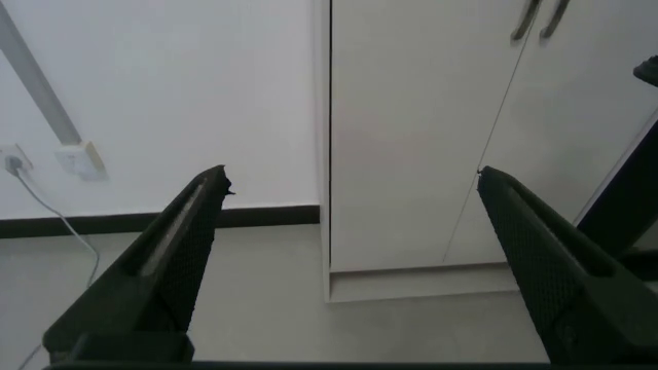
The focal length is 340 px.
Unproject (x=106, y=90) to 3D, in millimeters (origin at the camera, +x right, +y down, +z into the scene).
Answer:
(-414, -188, 632)

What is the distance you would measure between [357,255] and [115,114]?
54.4 centimetres

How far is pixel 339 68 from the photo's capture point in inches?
15.07

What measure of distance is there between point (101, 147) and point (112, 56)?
207 mm

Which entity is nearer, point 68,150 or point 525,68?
point 525,68

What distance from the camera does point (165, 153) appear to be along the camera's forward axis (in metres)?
0.726

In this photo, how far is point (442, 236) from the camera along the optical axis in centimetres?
59.9

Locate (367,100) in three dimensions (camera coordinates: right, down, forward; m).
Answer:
(0.050, -0.110, 0.412)

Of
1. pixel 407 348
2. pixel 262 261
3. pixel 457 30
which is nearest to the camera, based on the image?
pixel 457 30

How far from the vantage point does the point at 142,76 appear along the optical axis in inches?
24.43

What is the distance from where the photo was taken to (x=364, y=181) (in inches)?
19.56

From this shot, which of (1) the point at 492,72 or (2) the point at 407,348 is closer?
(1) the point at 492,72

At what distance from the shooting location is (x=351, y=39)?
1.189 ft

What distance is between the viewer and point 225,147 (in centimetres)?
72.8

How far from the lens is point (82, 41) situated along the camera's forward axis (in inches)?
22.74

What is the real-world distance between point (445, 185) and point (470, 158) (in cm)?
5.5

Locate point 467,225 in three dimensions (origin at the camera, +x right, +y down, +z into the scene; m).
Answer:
(0.244, 0.061, 0.585)

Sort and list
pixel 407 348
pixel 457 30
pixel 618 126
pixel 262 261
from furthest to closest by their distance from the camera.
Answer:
pixel 262 261 > pixel 407 348 > pixel 618 126 > pixel 457 30

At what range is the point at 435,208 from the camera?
547 millimetres

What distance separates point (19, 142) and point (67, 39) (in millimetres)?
268

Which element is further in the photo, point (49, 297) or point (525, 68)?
point (49, 297)

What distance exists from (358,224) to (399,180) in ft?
0.350

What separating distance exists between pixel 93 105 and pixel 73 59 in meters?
0.087
